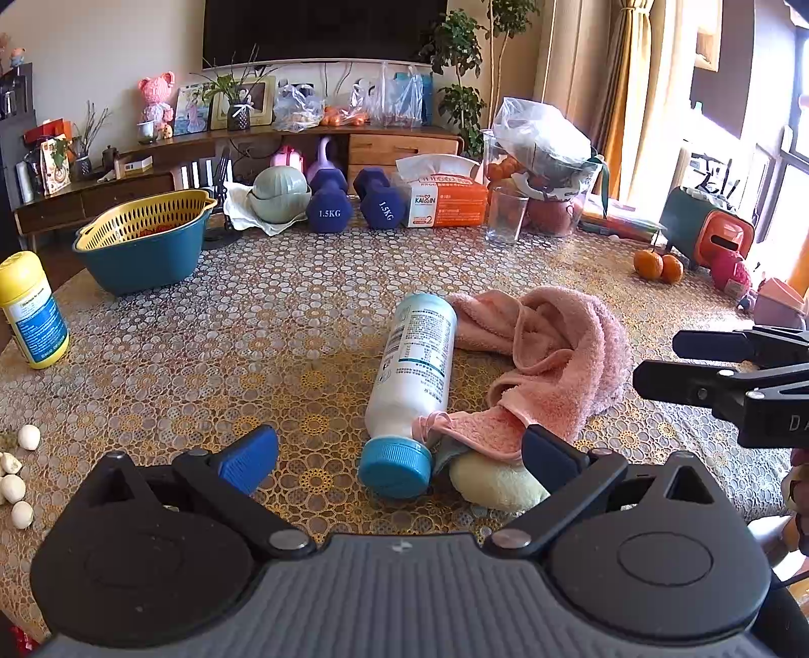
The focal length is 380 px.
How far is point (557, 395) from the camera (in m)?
0.206
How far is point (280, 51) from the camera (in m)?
1.349
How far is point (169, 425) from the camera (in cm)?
23.1
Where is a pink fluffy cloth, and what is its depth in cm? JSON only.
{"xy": [563, 382], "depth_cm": 21.0}
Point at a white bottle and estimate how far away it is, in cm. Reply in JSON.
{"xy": [411, 387], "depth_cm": 21.8}
